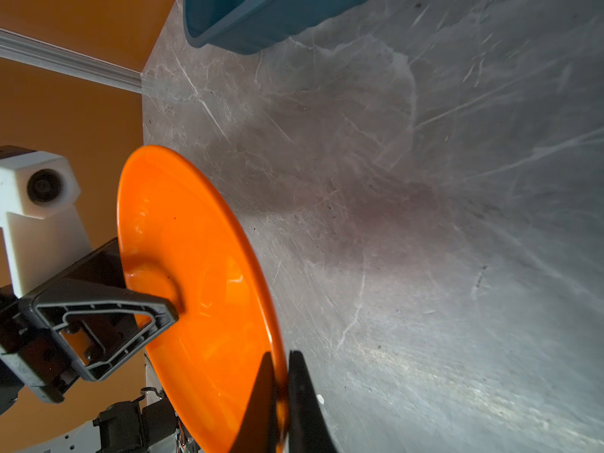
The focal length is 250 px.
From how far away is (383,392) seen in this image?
0.19m

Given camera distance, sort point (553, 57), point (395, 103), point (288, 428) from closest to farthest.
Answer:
point (288, 428)
point (553, 57)
point (395, 103)

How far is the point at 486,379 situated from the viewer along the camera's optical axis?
0.15 metres

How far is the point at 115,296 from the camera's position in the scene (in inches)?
5.60

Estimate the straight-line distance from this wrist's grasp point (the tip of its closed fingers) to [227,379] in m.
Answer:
0.06

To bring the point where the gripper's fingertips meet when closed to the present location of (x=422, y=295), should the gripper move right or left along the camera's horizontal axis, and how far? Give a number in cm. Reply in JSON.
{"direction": "right", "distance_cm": 8.5}

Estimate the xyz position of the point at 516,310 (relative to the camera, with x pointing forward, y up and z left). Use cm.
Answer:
(14.0, -4.0, -10.8)

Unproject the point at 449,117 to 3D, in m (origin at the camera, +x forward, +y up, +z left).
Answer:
(0.156, 0.060, -0.086)

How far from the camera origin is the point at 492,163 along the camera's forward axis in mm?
143

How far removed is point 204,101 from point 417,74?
335 millimetres

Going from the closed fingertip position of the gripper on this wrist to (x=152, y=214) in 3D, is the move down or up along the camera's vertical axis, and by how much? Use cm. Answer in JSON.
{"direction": "up", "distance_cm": 5.4}

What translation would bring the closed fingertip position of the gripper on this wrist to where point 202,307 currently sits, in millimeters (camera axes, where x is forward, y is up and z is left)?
(45, 5, 48)

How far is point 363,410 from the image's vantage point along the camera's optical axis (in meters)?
0.20

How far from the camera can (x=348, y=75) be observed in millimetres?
203

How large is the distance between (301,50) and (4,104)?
0.77 meters

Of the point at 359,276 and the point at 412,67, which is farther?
the point at 359,276

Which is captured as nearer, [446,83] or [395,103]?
[446,83]

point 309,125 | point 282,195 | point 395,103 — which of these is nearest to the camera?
point 395,103

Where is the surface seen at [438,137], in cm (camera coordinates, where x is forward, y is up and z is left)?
(16.0, 5.1, -8.2)

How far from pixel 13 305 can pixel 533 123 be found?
31.0 cm

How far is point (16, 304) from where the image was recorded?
0.15 m

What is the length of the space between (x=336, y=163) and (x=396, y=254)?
0.273 feet

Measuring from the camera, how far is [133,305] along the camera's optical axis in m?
0.14

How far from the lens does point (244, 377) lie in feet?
0.40

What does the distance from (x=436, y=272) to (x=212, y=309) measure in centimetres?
13.5

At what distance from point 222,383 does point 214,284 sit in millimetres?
52

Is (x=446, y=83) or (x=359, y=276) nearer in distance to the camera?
(x=446, y=83)
